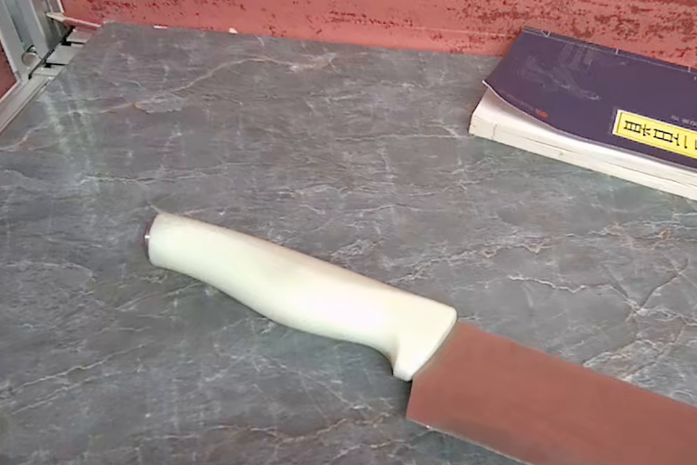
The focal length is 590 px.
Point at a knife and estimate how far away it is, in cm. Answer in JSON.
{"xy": [563, 419], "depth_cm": 21.9}
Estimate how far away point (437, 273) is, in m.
0.272
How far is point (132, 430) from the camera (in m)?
0.209
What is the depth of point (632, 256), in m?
0.287
